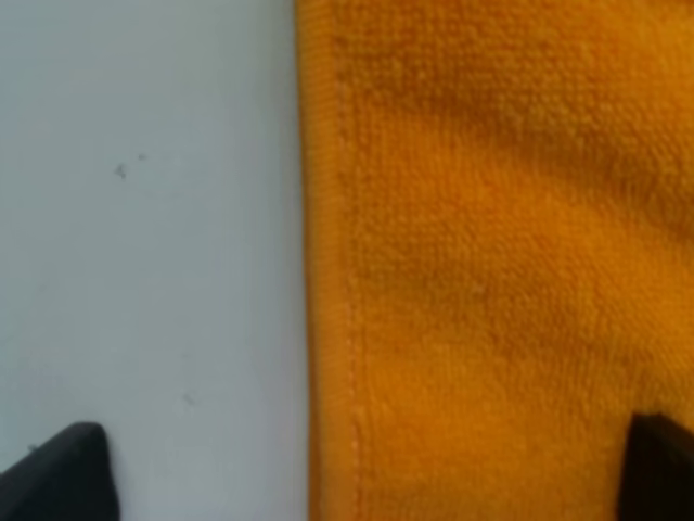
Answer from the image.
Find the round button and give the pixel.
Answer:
This image doesn't seem to have a round button in it.
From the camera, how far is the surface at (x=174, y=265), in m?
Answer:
0.111m
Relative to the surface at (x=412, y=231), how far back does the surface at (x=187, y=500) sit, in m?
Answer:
0.025m
